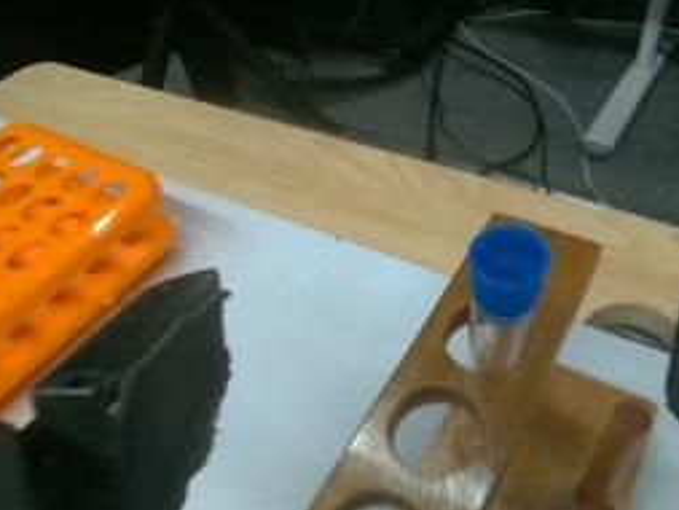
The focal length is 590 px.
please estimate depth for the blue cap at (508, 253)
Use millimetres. Approx. 121 millimeters
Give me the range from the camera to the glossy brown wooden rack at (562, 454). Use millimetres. Approx. 202 millimeters
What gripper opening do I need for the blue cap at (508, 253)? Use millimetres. Approx. 15 millimeters
